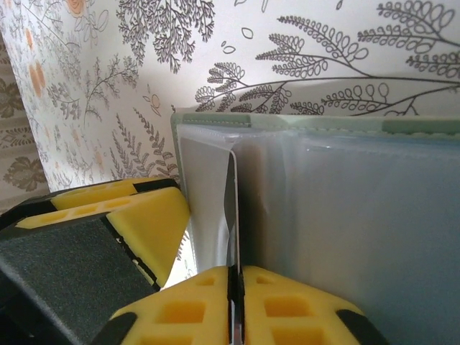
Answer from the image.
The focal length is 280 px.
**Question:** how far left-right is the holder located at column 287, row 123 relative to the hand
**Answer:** 17 mm right

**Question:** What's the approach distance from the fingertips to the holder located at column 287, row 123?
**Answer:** 18 mm

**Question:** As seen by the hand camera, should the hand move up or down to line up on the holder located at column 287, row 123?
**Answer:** up

